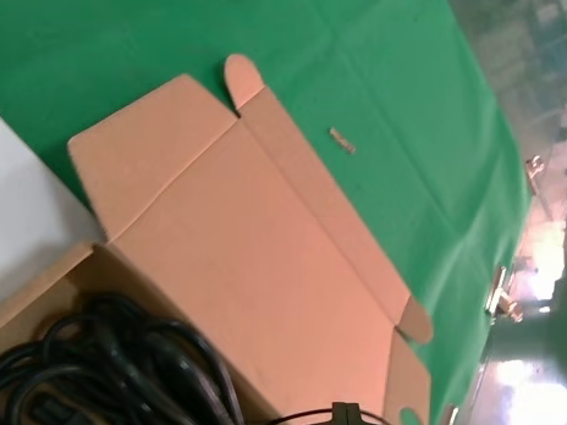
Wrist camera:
Operator: Tell me which of the surface at (x=144, y=131) and the surface at (x=40, y=410) is more distant from the lens. Reply in plain English.
Robot: The surface at (x=144, y=131) lies farther out.
Operator: Distance of the surface at (x=472, y=216) from the lens? Reply in plain English.
Robot: I'd say 58.5 centimeters.
Operator: If you stretched a string from the surface at (x=40, y=410) straight to the surface at (x=144, y=131), how long would it be? Reply in plain English.
Robot: Straight line: 15.4 centimeters.
Operator: Work out how much farther the surface at (x=560, y=228) lies from the camera than the surface at (x=412, y=314) does. Reply in plain English.
Robot: Around 260.0 centimeters deeper.
Operator: how far is the surface at (x=529, y=299) from the surface at (x=87, y=326) in real life
Reply in plain English.
Robot: Looks like 278.8 centimeters.
Operator: Depth to the surface at (x=87, y=326), please. Reply in plain English.
Robot: Roughly 24.5 centimeters.
